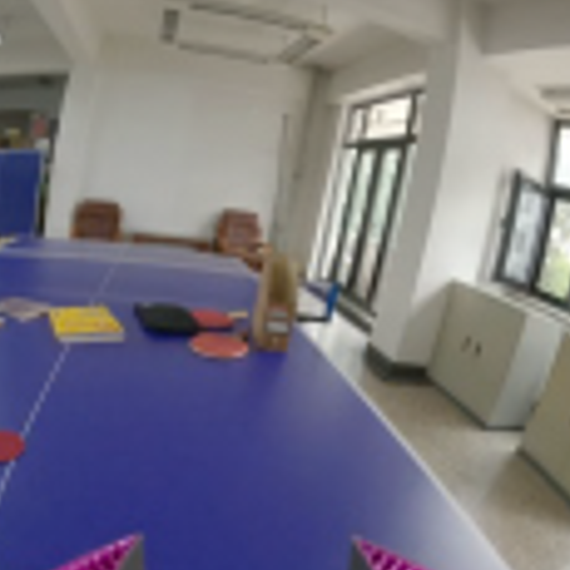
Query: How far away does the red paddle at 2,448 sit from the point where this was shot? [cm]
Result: 55 centimetres
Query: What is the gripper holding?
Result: The gripper isn't holding anything.
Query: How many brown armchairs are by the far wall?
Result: Two
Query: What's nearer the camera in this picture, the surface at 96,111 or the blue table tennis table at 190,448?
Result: The blue table tennis table at 190,448
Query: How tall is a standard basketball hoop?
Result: 10 feet (about 3.05 m)
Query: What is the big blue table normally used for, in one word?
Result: Ping-pong
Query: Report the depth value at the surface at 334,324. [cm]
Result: 497 centimetres
